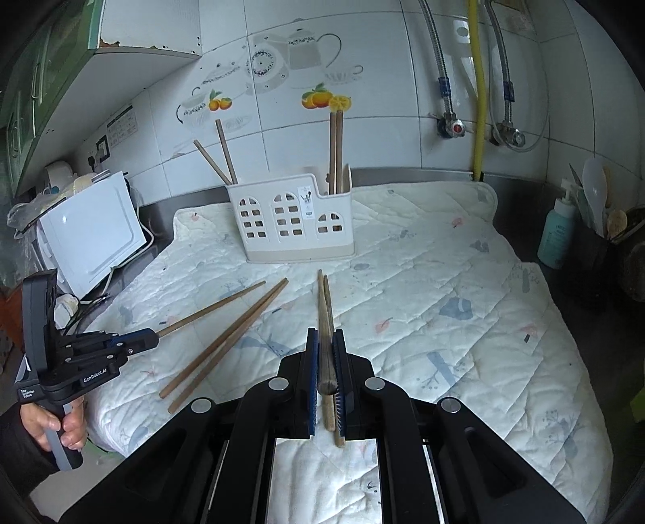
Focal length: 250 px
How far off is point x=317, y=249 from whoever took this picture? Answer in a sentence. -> It's about 398 mm away.
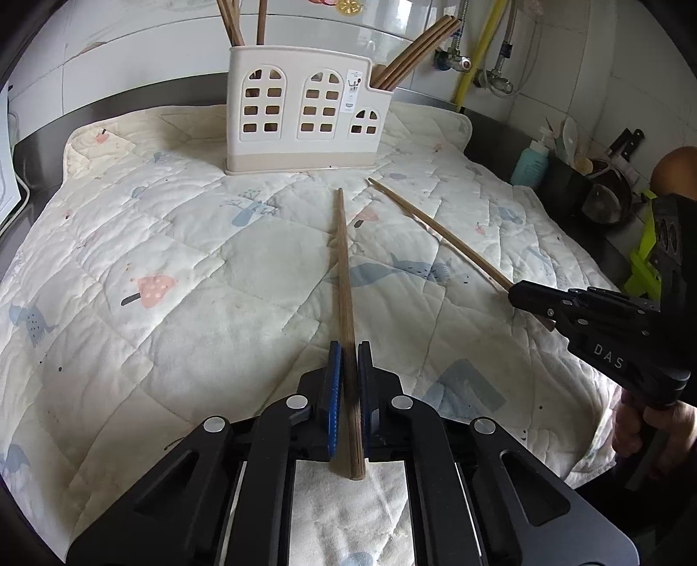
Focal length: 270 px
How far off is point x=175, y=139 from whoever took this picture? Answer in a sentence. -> It's about 302 mm away.
